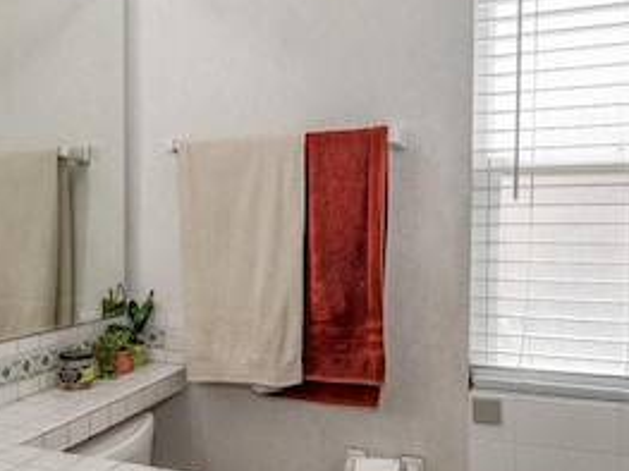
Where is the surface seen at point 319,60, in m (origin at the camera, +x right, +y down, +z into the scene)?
(0.00, -0.49, 1.72)

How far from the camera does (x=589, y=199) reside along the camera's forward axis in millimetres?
1597

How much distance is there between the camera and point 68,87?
5.47 feet

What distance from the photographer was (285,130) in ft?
5.72

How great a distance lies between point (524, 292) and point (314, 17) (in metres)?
0.94

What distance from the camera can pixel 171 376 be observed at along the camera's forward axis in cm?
171

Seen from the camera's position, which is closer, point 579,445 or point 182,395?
point 579,445

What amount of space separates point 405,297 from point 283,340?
35 centimetres

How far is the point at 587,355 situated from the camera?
1598mm

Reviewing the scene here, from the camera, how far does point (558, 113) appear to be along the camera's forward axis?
161 centimetres

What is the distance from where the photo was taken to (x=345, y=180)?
64.2 inches

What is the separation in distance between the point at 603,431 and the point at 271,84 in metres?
1.24

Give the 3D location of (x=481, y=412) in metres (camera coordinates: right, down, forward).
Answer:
(0.41, 0.45, 1.60)

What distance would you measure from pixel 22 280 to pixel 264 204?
0.69 metres

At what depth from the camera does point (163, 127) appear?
1.86 metres

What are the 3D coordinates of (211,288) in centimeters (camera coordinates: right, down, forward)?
(-31, 15, 173)

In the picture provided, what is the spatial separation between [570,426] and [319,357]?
63 cm

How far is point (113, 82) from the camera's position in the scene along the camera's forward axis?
183 cm

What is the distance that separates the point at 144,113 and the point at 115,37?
25cm
